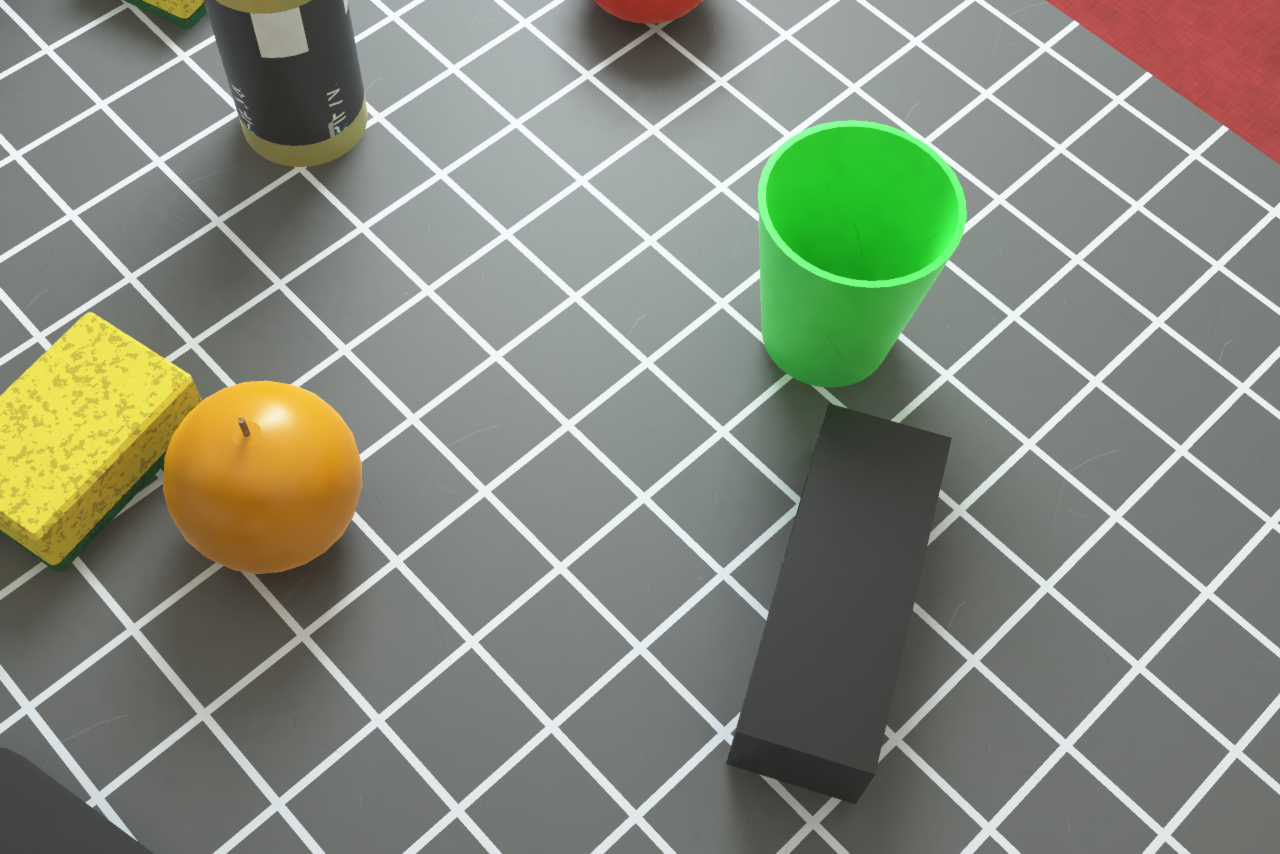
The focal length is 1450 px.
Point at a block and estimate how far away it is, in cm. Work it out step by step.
Position in the image: (842, 606)
Opposite edges: (796, 785), (897, 423)
Size in the image = sqrt((897 - 796)^2 + (785 - 423)^2) = 376 px
True size: about 14.5 cm
Depth = focal length * true size / size in the image = 1450 * 14.5 / 376 = 55.9 cm
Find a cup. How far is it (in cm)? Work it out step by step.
Position in the image: (854, 231)
Opposite edges: (767, 350), (907, 134)
Size in the image = sqrt((907 - 767)^2 + (350 - 134)^2) = 257 px
True size: about 10.7 cm
Depth = focal length * true size / size in the image = 1450 * 10.7 / 257 = 60.4 cm
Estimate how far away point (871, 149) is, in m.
0.584
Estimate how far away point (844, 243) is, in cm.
62.7
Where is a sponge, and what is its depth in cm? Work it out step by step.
Position in the image: (84, 437)
Opposite edges: (17, 380), (136, 492)
Size in the image = sqrt((136 - 17)^2 + (492 - 380)^2) = 163 px
True size: about 6.3 cm
Depth = focal length * true size / size in the image = 1450 * 6.3 / 163 = 56.0 cm
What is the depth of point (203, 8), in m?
0.710
